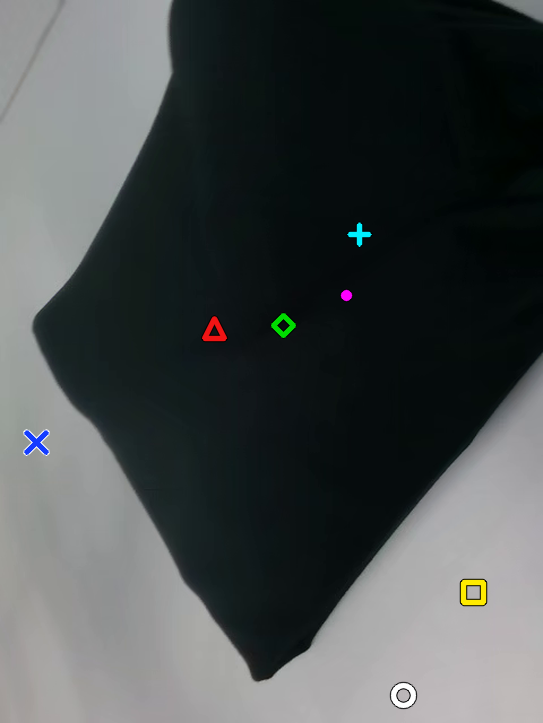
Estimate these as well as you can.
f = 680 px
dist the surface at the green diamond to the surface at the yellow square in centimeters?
Approximately 12.5cm

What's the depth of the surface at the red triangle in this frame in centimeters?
Approximately 31.2cm

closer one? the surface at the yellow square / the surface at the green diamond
The surface at the yellow square

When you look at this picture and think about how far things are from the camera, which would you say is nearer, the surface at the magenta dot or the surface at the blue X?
The surface at the magenta dot

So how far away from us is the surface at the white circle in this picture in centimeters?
Approximately 24.9cm

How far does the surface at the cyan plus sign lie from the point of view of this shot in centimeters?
Approximately 26.6cm

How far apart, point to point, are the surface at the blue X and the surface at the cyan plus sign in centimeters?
Approximately 26.0cm

